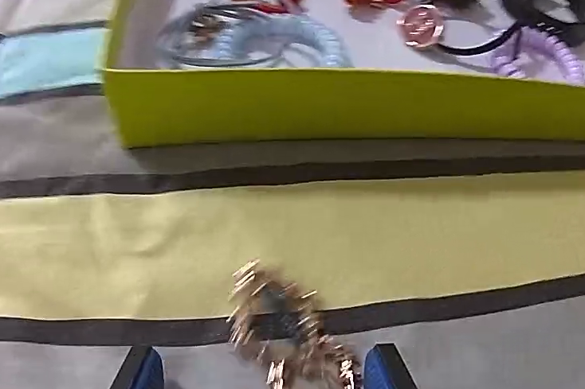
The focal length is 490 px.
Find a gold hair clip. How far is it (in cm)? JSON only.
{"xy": [300, 358], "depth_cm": 12.9}
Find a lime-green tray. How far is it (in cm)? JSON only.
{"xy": [399, 114], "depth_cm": 15.9}
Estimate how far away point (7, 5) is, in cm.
22.6
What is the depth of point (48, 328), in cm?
13.1
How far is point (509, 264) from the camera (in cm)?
14.6
